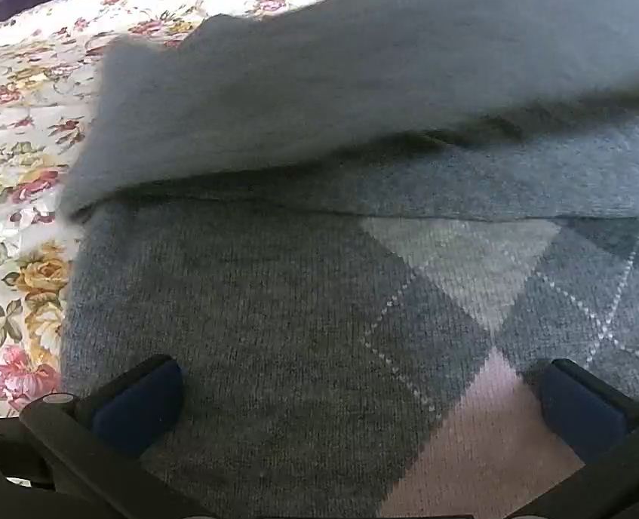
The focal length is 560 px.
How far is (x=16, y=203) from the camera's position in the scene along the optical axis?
20.6cm

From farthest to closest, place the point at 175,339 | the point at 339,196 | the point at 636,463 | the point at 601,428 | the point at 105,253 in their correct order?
the point at 339,196 → the point at 105,253 → the point at 175,339 → the point at 601,428 → the point at 636,463

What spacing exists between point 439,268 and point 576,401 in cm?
6.6

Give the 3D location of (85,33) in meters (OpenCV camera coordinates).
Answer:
(-0.195, -0.182, 0.405)

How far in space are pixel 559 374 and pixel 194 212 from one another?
0.118 metres

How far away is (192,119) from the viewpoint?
0.650ft

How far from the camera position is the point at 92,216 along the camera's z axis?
0.177 meters

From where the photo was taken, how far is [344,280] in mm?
159

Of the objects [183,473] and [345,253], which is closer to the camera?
[183,473]

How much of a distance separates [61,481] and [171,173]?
0.382ft

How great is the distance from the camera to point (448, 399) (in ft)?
0.419

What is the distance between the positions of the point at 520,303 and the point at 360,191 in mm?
65

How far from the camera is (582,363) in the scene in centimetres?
13.4

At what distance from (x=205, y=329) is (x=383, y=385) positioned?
4.8cm

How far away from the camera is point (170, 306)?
0.490 feet

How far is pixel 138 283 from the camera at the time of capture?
0.155 metres

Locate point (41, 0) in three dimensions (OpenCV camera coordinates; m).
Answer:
(-0.296, -0.265, 0.489)

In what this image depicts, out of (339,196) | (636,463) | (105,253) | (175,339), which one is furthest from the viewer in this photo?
(339,196)

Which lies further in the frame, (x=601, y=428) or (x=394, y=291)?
(x=394, y=291)

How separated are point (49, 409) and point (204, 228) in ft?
0.296

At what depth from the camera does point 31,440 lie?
0.084 meters

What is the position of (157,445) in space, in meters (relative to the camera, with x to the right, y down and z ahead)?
(-0.036, 0.041, 0.116)
